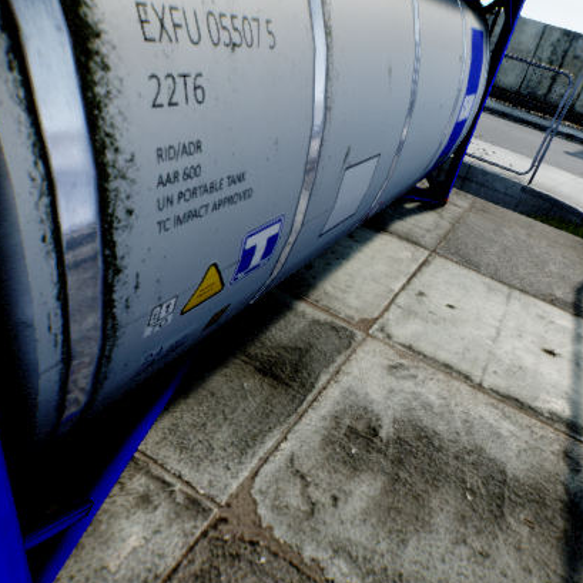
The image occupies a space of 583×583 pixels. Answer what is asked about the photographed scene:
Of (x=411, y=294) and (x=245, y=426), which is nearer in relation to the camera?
(x=245, y=426)

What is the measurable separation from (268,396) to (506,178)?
27.0 ft

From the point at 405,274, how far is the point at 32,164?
4180 mm

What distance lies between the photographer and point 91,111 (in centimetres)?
124

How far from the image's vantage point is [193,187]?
165 centimetres

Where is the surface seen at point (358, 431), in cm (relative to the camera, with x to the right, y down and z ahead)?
(46, 92, 302)

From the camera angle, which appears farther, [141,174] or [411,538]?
[411,538]

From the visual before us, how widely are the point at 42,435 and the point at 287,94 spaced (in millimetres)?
1609

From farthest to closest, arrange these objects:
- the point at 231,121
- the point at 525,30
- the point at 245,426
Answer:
the point at 525,30 > the point at 245,426 > the point at 231,121

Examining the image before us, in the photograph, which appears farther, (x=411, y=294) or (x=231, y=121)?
(x=411, y=294)

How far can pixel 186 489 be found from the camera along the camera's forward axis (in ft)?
8.31

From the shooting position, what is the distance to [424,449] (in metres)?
2.98

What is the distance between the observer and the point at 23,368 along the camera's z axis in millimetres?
1420

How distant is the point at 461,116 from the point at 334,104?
3533 millimetres

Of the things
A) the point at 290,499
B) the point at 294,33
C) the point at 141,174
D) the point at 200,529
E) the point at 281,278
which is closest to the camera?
the point at 141,174

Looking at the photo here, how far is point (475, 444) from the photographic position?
3083 mm

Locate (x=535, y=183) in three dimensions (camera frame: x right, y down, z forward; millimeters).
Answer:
(5315, -2365, 9283)

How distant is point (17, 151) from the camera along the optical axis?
3.65 feet

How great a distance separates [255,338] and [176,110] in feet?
7.66

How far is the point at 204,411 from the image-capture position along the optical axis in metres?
2.97

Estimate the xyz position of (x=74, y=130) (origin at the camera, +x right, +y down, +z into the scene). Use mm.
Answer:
(-534, -407, 1211)

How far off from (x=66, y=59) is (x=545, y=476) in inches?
134

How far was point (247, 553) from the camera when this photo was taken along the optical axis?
2304 millimetres
